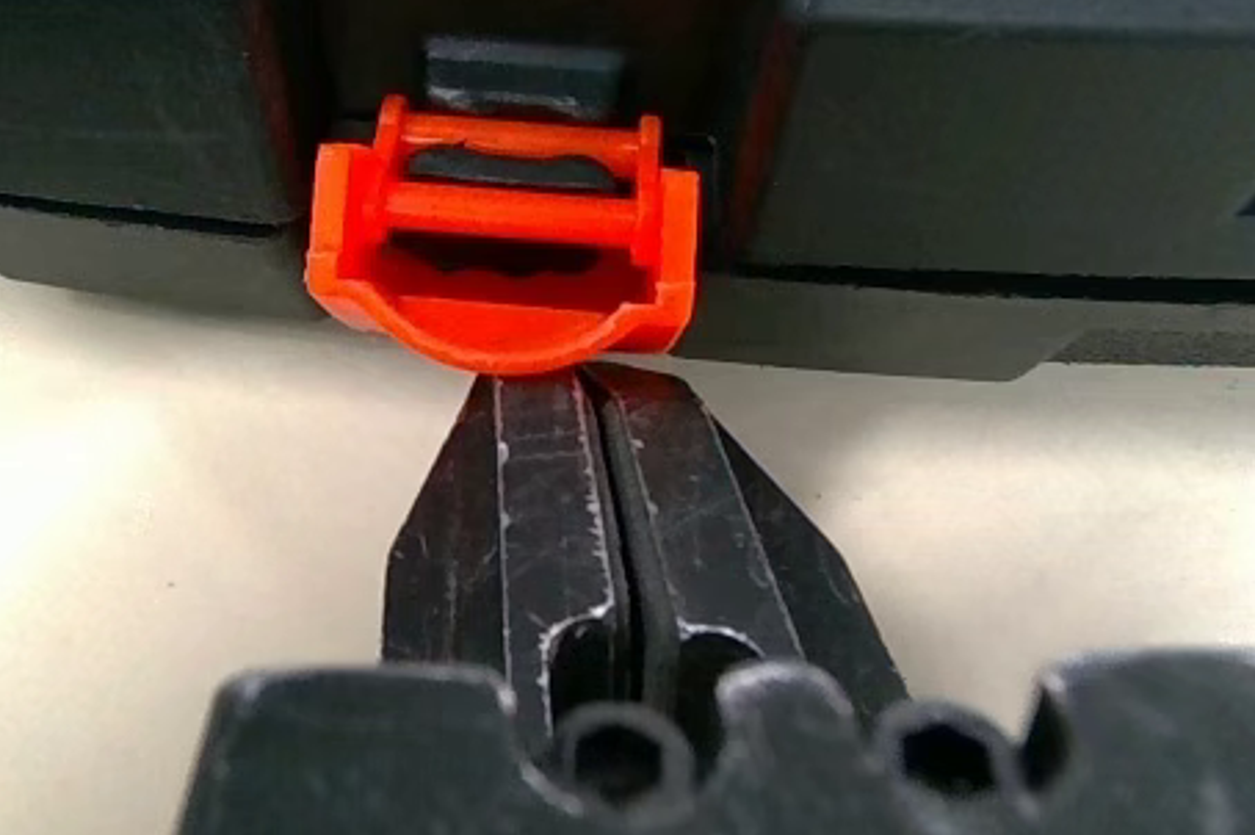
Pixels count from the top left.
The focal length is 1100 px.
To pick up the small orange plastic latch, how wide is it across? Use centimetres. No need to be exact. Answer in a sentence.
Answer:
Measured across, the small orange plastic latch comes to 3 cm.
How far is the small orange plastic latch from me, looking through this camera? Use centimetres. No need to be exact. Answer in a sentence.
Answer:
In camera coordinates, the small orange plastic latch has a depth of 8 cm.
